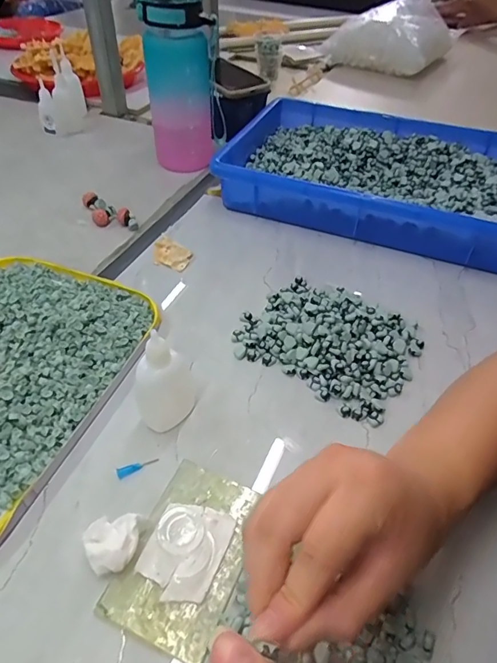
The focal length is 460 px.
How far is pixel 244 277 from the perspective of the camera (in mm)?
483

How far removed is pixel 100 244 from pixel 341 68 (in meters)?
0.762

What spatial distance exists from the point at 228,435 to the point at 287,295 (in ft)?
0.537

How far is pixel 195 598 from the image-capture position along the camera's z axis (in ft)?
0.889

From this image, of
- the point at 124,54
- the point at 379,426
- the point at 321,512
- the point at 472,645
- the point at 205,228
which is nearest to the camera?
the point at 321,512

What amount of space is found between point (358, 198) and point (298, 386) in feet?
0.753

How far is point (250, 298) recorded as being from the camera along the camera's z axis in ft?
1.513

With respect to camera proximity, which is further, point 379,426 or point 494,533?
point 379,426

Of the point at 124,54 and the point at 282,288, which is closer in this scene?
the point at 282,288

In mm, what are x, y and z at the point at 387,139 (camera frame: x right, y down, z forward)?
(193, -267, 634)

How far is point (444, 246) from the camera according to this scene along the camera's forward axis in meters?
0.492

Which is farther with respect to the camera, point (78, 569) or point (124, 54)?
point (124, 54)

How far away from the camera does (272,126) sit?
2.245 feet

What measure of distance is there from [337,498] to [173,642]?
147mm

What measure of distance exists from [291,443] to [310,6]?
5.447 feet

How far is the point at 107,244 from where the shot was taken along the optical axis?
525 mm

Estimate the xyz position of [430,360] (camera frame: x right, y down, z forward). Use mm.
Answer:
(164, 26, 411)

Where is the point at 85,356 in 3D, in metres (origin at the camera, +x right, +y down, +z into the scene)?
(-0.138, 0.021, 0.385)

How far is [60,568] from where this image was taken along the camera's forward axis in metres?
0.286

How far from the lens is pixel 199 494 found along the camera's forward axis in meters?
0.316

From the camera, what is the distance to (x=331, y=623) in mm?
184

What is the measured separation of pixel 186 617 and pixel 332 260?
1.217ft

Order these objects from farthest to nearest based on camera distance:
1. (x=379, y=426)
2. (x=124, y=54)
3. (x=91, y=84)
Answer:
(x=124, y=54) → (x=91, y=84) → (x=379, y=426)
